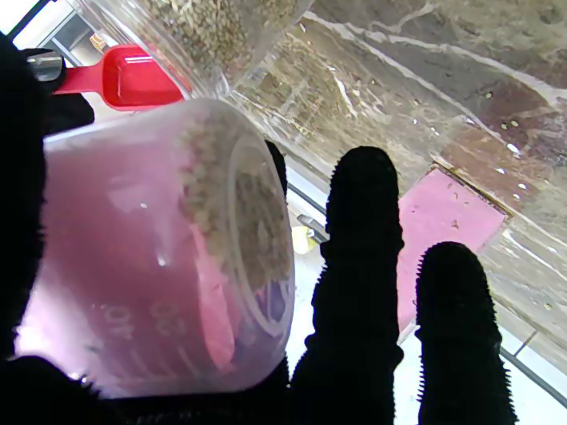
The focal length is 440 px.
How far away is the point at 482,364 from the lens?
0.130 meters

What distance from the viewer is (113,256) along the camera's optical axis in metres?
0.080

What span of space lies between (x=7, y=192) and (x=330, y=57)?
238 mm

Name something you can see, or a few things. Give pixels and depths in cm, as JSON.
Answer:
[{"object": "pink measuring cup", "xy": [165, 248], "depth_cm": 8.0}]

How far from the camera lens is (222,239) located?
0.082 meters

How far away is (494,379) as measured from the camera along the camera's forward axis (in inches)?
5.11

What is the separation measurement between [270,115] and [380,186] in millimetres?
335

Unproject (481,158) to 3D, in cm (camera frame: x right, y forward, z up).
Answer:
(10.0, 24.5, 2.8)

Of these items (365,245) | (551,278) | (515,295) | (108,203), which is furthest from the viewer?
(515,295)

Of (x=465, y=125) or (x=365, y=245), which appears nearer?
(x=365, y=245)

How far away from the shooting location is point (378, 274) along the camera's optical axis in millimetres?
130

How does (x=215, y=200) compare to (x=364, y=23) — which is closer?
(x=215, y=200)

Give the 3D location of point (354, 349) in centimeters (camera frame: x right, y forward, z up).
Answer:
(1.8, 12.3, -3.7)

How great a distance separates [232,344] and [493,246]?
0.297m

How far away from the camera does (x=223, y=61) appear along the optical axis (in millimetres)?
159

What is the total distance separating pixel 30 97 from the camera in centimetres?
6.4

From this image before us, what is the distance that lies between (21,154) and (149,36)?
0.096m

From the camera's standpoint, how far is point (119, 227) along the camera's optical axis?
0.079m
